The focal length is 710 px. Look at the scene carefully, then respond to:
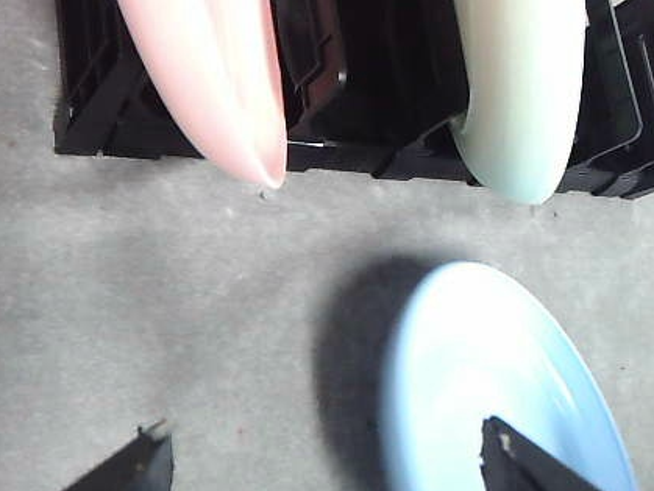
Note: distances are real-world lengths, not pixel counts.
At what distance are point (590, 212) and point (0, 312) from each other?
1.216ft

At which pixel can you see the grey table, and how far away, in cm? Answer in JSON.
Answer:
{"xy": [7, 303], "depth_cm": 25.9}

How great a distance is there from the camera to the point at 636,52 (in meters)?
0.452

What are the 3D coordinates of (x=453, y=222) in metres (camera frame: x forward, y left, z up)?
(0.401, -0.072, 0.013)

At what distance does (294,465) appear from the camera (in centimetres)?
30.5

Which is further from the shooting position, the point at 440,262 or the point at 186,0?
the point at 440,262

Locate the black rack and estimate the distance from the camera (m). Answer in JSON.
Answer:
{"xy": [364, 84], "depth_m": 0.364}

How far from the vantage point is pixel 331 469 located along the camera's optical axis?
1.032ft

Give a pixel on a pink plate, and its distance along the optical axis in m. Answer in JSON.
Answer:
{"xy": [200, 24], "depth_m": 0.179}

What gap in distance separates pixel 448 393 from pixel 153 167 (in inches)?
7.17

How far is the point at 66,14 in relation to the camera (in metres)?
0.289

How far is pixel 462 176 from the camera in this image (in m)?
0.405

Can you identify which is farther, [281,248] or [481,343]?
[481,343]

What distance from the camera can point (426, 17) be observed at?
33.3 centimetres

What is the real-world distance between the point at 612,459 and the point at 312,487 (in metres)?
0.172

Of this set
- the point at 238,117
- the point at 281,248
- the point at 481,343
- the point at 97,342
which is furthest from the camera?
the point at 481,343

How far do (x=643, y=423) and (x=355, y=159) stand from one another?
0.858ft

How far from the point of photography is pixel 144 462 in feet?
0.344

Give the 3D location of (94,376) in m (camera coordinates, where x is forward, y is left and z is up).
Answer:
(0.269, 0.089, -0.050)

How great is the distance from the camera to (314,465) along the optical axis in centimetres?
31.1

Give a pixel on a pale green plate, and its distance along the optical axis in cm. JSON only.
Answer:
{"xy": [512, 38], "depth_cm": 25.2}
